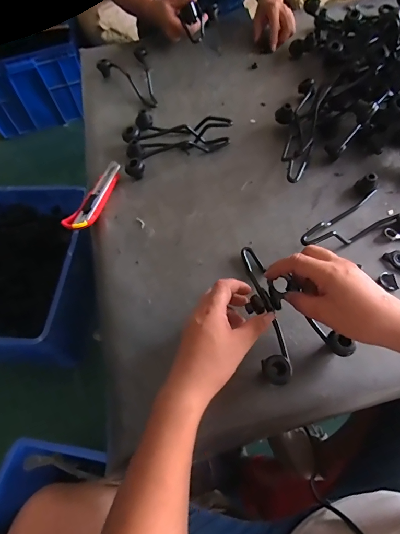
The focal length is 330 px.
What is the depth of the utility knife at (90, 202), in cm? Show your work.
Opposite edges: (120, 166), (68, 229)
Physical span across the view ≈ 14.2 cm
Span in the image = √((120 − 68)² + (229 − 166)²) = 82 px
Distance from the camera = focal length × physical span ÷ span in the image = 330 × 14.2 ÷ 82 = 57.1 cm
